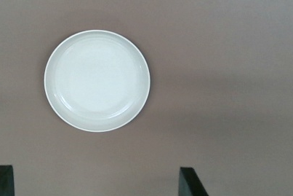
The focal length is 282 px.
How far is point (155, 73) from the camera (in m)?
0.55
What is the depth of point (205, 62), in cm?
54.7
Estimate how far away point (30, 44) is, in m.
0.53
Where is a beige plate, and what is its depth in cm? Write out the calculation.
Position in the image: (96, 80)
Endpoints: (43, 81), (150, 81)
Size in pixels = 150 - 43 = 107 px
Physical size ~ 20.1 cm
Distance from the camera = focal length * physical size / size in pixels = 282 * 20.1 / 107 = 53.0 cm
